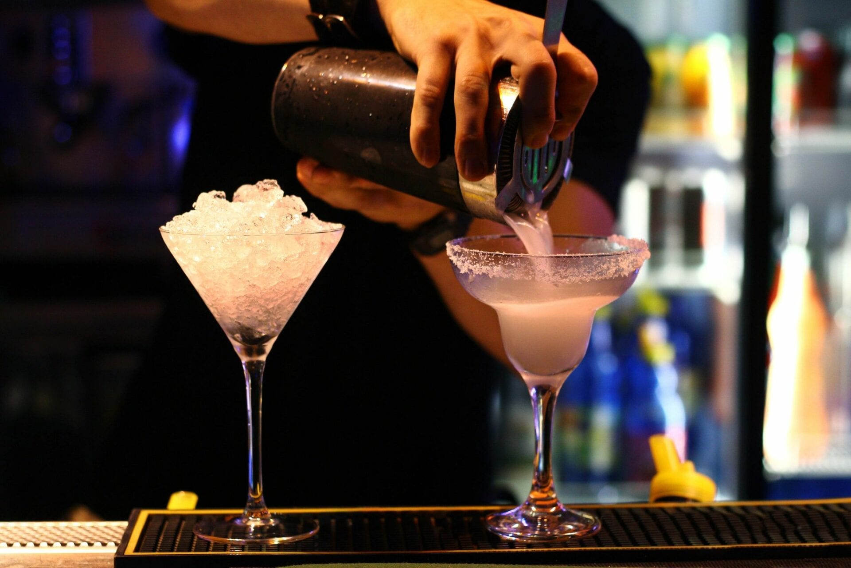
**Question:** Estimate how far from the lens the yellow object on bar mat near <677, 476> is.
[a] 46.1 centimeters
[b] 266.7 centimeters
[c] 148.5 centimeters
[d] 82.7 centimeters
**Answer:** d

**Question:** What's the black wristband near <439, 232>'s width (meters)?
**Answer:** 0.023 meters

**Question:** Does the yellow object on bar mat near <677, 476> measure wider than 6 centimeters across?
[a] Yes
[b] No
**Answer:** b

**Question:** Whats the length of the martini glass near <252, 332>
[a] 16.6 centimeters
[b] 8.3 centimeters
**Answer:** a

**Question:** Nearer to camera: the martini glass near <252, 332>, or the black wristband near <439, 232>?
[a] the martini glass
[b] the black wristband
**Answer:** a

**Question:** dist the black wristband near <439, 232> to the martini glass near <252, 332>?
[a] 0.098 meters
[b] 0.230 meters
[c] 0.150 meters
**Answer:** b

